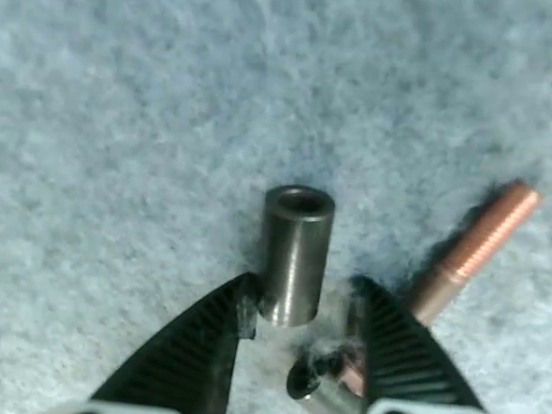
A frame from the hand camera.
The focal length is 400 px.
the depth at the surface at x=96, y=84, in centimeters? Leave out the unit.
9.8

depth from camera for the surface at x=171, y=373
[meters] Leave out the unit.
0.086

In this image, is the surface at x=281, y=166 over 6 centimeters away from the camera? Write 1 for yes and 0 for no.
1

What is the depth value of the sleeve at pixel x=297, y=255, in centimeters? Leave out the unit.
9.9

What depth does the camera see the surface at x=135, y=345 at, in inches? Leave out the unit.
5.4

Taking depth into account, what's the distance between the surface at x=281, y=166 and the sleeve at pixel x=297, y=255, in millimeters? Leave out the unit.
23

